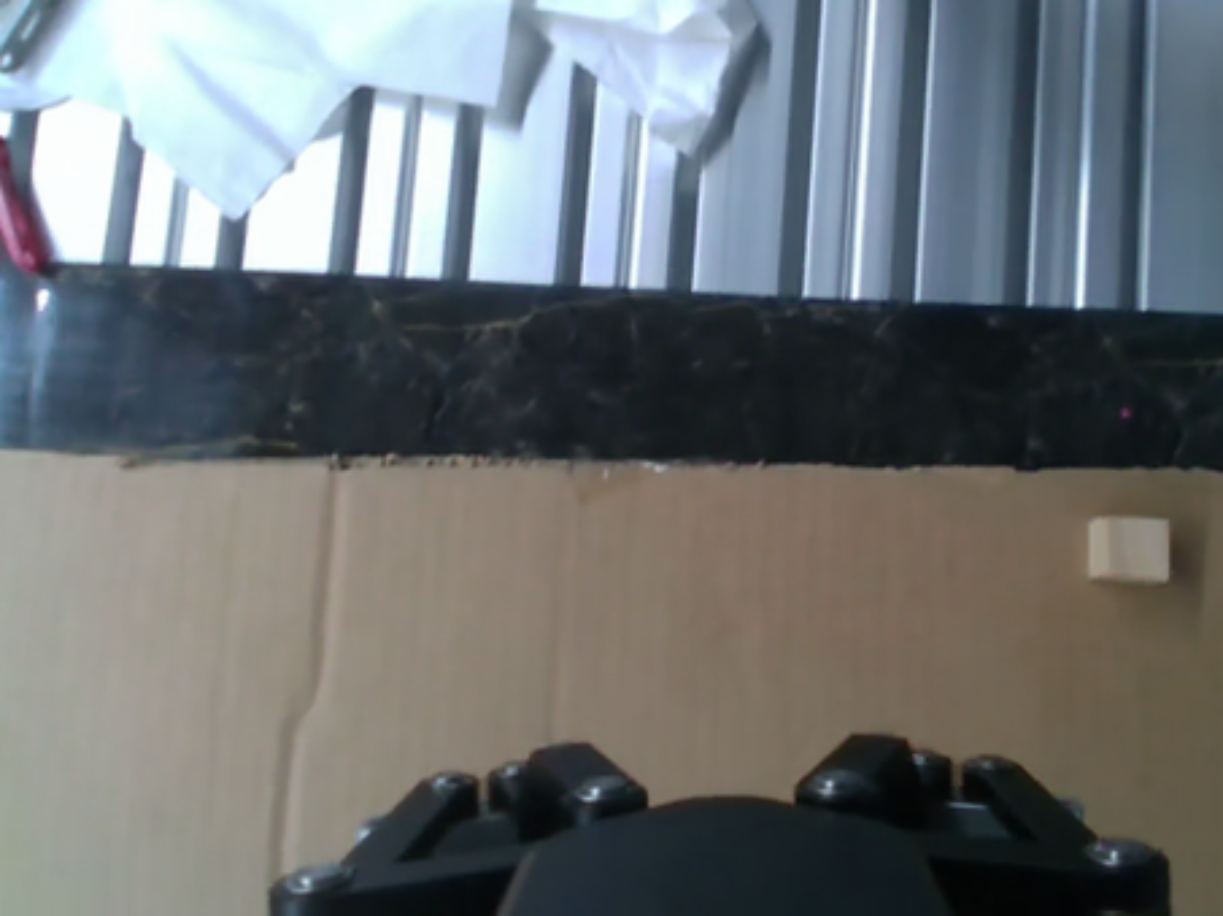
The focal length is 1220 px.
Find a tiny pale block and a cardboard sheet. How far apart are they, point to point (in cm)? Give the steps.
Tiny pale block: at (1127, 539), depth ≈ 39.4 cm
Cardboard sheet: at (209, 644), depth ≈ 40.5 cm
Gap across the image ≈ 30.3 cm
Depth gap = 40.5 − 39.4 = 1.1 cm
Straight-line distance = √(gap across the image² + depth gap²) = √(30.3² + 1.1²) = 30.3 cm
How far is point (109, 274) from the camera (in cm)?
42.8
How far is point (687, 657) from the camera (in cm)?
40.6
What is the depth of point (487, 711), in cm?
40.3
